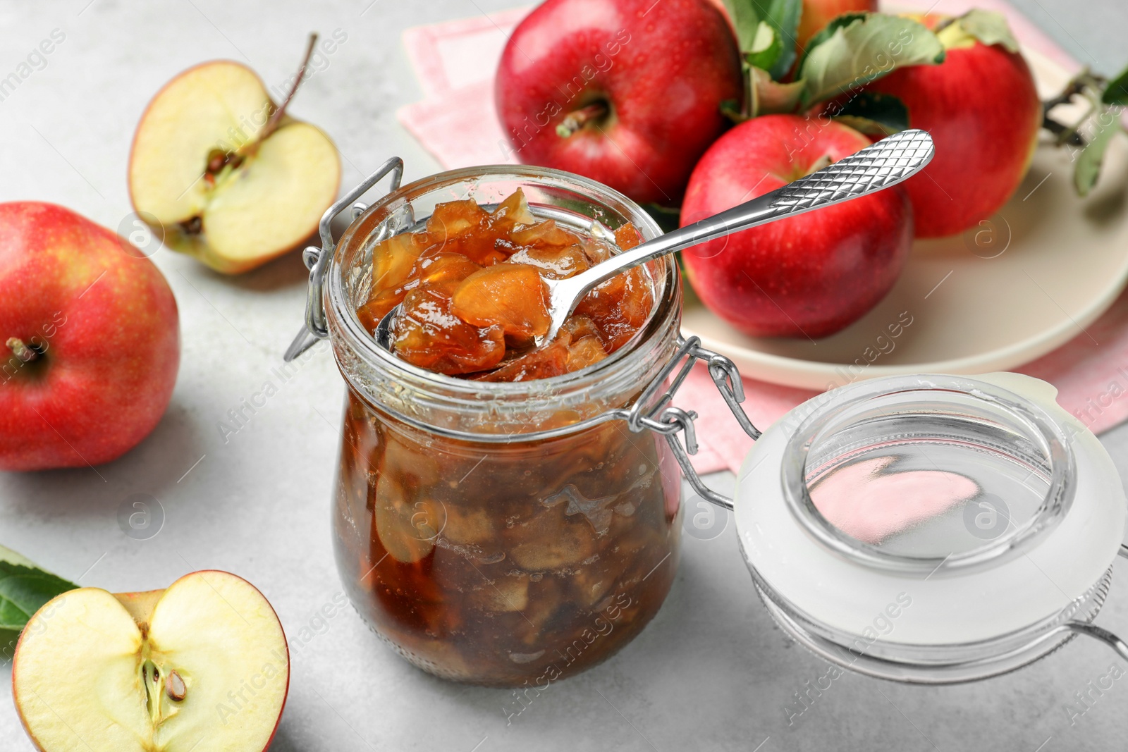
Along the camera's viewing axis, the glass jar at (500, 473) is 37.7 cm out.
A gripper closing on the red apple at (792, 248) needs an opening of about 6.8 cm.
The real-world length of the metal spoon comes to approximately 13.7 cm.
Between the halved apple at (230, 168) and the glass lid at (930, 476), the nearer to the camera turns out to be the glass lid.
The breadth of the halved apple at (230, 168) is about 6.8 cm.
